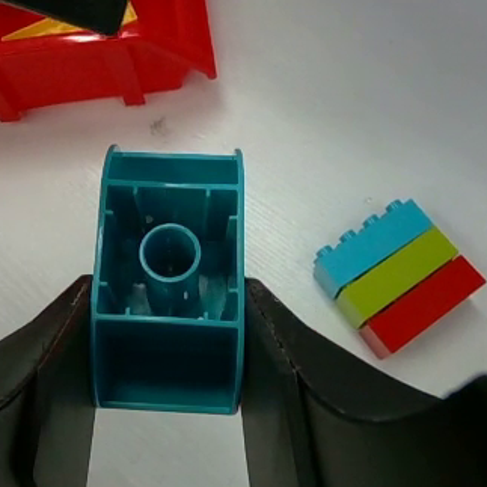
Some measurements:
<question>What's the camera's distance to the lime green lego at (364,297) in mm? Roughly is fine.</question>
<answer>About 307 mm</answer>
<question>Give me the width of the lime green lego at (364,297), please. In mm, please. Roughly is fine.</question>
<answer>About 19 mm</answer>
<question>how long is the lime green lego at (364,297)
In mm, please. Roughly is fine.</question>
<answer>About 66 mm</answer>
